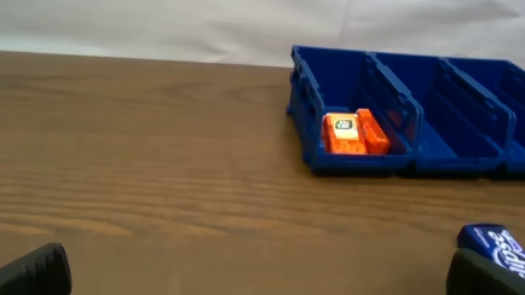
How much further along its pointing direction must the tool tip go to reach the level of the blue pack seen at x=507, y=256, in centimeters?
16.3 centimeters

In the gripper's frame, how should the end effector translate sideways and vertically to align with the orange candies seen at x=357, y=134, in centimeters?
right 9.3 centimeters; down 11.8 centimeters

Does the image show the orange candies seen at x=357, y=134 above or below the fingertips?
above

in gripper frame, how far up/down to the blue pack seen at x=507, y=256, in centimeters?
down 14.7 centimeters

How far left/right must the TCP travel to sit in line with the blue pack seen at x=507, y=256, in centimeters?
right 18.6 centimeters

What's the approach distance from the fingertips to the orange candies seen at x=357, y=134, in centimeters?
30.1 centimeters

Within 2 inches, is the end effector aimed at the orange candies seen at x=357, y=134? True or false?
false

